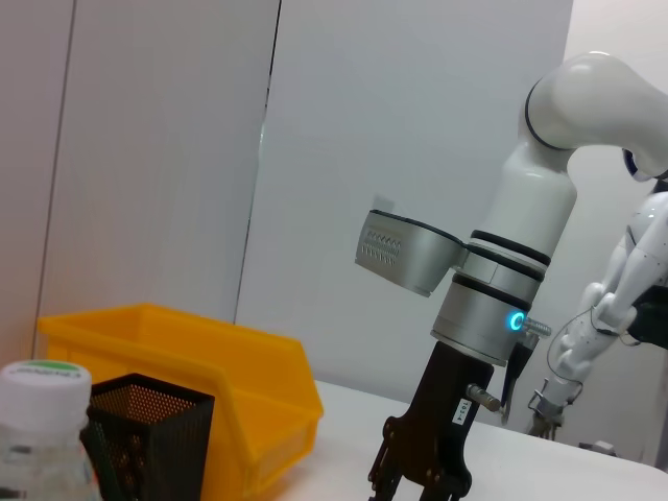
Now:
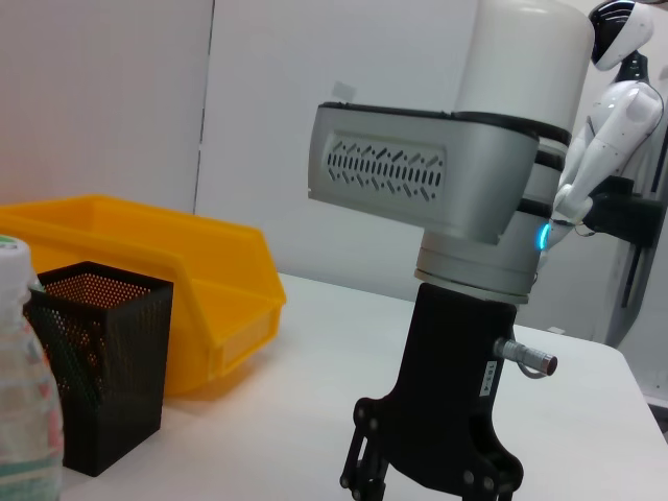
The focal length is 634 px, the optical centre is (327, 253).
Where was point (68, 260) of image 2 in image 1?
[115, 370]
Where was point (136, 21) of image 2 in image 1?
[191, 144]
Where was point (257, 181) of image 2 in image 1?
[297, 288]
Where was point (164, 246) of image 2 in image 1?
[206, 356]
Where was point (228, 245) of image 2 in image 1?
[267, 356]
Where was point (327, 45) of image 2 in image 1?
[367, 163]
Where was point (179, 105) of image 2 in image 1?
[226, 218]
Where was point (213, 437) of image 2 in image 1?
out of view
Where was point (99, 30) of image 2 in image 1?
[158, 153]
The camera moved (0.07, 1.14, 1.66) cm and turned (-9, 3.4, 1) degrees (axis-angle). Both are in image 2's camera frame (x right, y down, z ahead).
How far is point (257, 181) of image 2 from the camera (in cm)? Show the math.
Same point in image 1: (297, 288)
Lens distortion: small
Corrected for the turn = (297, 288) rotated by (9, -3.4, -1) degrees = (259, 189)
Shift in y = 189 − 181 = 8 px, too small to triangulate
Estimated depth ≈ 91.8 cm
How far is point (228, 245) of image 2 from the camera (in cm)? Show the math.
Same point in image 1: (267, 356)
Lens distortion: small
Corrected for the turn = (267, 356) rotated by (9, -3.4, -1) degrees = (231, 257)
Shift in y = 257 − 245 = 12 px
Pixels from centre = 257 − 253 = 4 px
Depth = (focal length × move down − pixels from centre × move ahead) / shift = (634 × 1.14 − 4 × 1.66) / 12 = (722.76 − 6.64) / 12 = 716.12 / 12 = 59.7 cm
